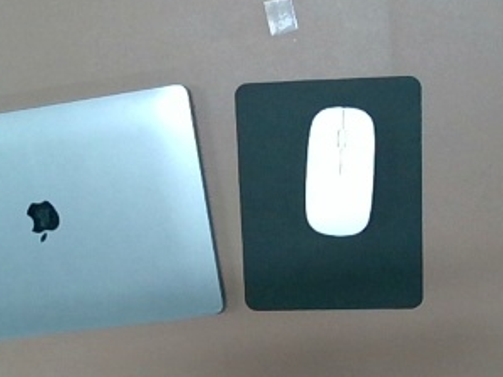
Q1. Seen from the reverse side of a transparent slide of this photo, which side of the white mouse is the silver laptop on: right or left?
(A) right
(B) left
A1. A

Q2. Suppose someone exchanges the positions of the white mouse and the silver laptop; where would the white mouse sit relative to the silver laptop in the photo, left or right?
(A) left
(B) right
A2. A

Q3. If a lidar swept both from the same distance, which of the silver laptop or the white mouse would it hit with more beams?
(A) the white mouse
(B) the silver laptop
A3. B

Q4. On a crowded shelf, which would be easier to squeeze into a gap, the silver laptop or the white mouse?
(A) the silver laptop
(B) the white mouse
A4. B

Q5. Reading the picture downward from its upper edge, which comes last, the white mouse or the silver laptop?
(A) the white mouse
(B) the silver laptop
A5. B

